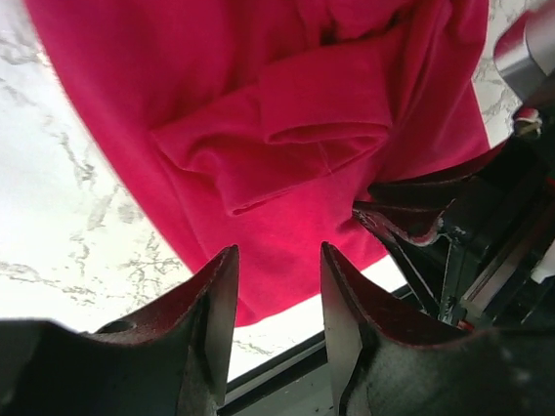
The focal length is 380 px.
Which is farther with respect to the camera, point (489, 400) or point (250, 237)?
point (250, 237)

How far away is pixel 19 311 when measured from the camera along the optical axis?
0.697 ft

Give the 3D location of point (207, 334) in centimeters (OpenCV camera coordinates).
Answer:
(-1.6, 2.9, 8.6)

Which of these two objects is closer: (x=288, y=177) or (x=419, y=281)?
(x=288, y=177)

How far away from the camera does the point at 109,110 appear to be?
0.538 feet

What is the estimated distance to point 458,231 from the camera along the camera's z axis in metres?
0.116

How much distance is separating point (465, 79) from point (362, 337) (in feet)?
0.544

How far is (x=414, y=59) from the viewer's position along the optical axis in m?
0.169

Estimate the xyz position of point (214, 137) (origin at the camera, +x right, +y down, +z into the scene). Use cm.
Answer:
(-2.8, -3.1, 16.8)

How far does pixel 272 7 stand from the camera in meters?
0.151

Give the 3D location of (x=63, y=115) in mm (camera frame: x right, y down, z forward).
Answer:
(-94, -41, 168)

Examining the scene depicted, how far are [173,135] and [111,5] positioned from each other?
0.053 m

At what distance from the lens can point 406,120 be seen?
19.5 cm

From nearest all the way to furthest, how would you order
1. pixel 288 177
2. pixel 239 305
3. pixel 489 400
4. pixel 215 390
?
pixel 489 400 → pixel 215 390 → pixel 288 177 → pixel 239 305

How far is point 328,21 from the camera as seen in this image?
157 millimetres

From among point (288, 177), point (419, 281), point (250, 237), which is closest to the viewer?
point (288, 177)

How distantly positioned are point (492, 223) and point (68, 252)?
197mm

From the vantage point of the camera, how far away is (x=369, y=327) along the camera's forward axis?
0.241 feet

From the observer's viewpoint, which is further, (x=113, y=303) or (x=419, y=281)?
(x=113, y=303)

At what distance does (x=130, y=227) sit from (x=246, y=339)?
4.99 inches

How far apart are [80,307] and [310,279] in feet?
0.453

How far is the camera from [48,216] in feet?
0.622

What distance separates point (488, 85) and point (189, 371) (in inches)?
9.17
